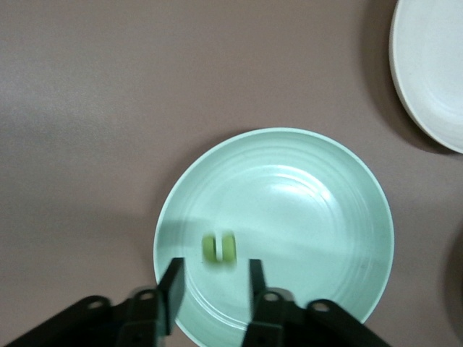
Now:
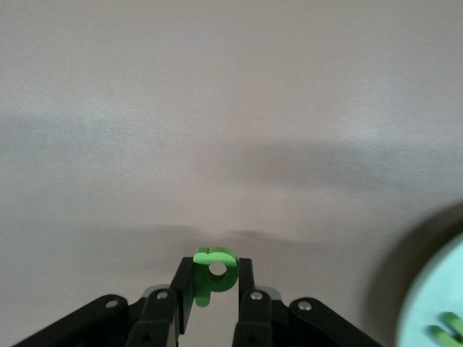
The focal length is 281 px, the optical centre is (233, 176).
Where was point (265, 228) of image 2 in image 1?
[60, 122]
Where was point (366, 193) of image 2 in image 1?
[154, 107]
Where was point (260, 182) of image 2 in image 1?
[61, 81]
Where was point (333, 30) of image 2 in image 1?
out of view
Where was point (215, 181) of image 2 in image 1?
[18, 71]
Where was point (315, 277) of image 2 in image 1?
[102, 176]
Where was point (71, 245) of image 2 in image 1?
out of view
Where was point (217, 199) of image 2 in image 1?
[17, 89]
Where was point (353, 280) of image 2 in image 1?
[136, 183]
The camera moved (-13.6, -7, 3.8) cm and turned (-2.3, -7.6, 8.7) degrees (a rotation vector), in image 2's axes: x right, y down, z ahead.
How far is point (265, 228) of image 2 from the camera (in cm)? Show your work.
In image 1: (60, 122)
Lens distortion: small
With the camera's turn undone = (60, 122) rotated by (2.3, 7.6, -8.7) degrees = (100, 137)
Disparity in x = 100 − 265 = -165 px
Pixels from centre = 100 − 233 = -133 px
Depth = (focal length × move right − pixels from centre × move ahead) ÷ disparity = (281 × (-13.6) − (-133) × 3.8) ÷ (-165) = (-3821.6 − (-505.4)) ÷ (-165) = -3316.2 ÷ (-165) = 20.1 cm
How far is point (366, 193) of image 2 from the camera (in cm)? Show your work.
In image 1: (154, 107)
Lens distortion: small
With the camera's turn undone = (154, 107) rotated by (2.3, 7.6, -8.7) degrees = (182, 107)
Disparity in x = 182 − 366 = -184 px
Pixels from centre = 182 − 233 = -51 px
Depth = (focal length × move right − pixels from centre × move ahead) ÷ disparity = (281 × (-13.6) − (-51) × 3.8) ÷ (-184) = (-3821.6 − (-193.8)) ÷ (-184) = -3627.8 ÷ (-184) = 19.7 cm
